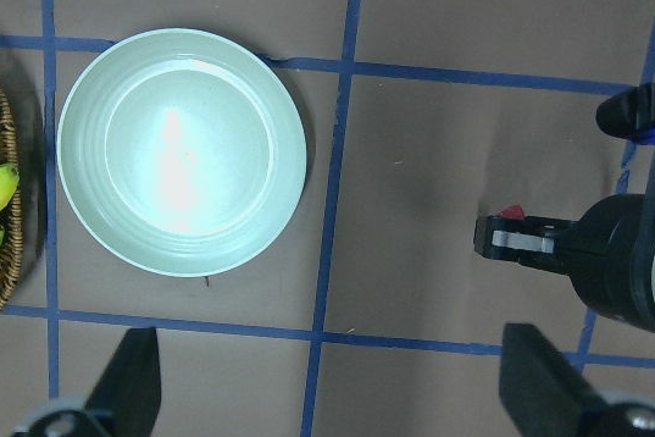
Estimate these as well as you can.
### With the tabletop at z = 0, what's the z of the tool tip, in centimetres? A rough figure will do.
The drop is 32 cm.

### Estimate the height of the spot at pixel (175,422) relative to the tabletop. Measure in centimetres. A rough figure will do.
Its height is 0 cm.

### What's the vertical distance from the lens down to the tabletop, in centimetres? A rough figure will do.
It's 47 cm up.

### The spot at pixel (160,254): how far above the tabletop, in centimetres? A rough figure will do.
It's 2 cm up.

